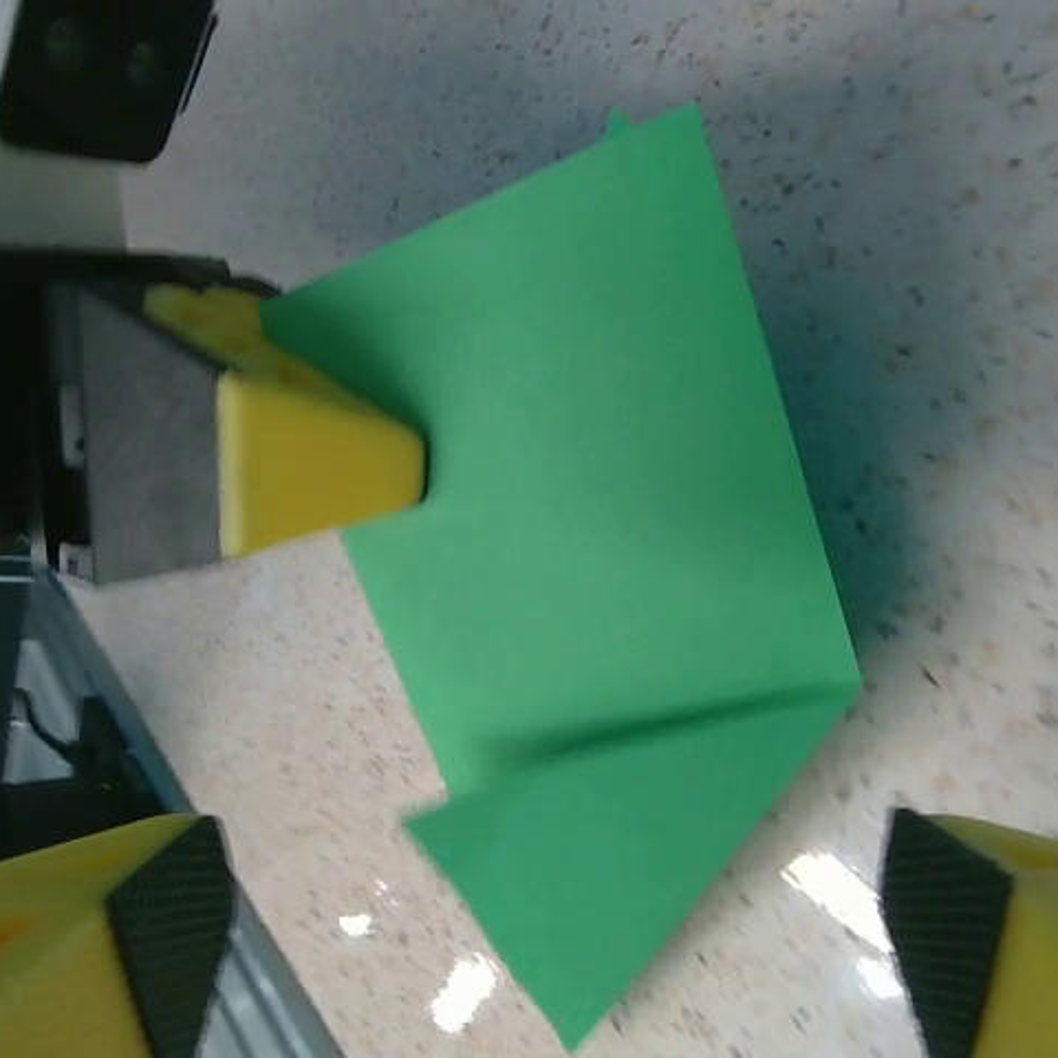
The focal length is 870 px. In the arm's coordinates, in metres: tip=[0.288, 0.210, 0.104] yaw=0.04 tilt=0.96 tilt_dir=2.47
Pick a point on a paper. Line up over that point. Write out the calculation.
Paper: pixel (587, 488)
Going straight down, the gripper lands at: (951, 759)
Gap right in the picture ≈ -0.039 m
Gap up in the picture ≈ 0.050 m
Picture right, in the arm's axes = (cos(yaw), sin(yaw)) = (cos(0.04), sin(0.04)) = (0.999, 0.040)
Picture up, in the arm's axes = (-sin(yaw), cos(yaw)) = (-0.040, 0.999)
Move = gap right × picture right + gap up × picture up = -0.039 × (0.999, 0.040) + 0.050 × (-0.040, 0.999) = (-0.041, 0.048) m
Target = tip + move = (0.288, 0.210) + (-0.041, 0.048) = (0.247, 0.258) m
Distance to move = √((-0.041)² + 0.048²) = 0.063 m
Lined up already (within 0.02 m)? 0.063 ≥ 0.02, so no
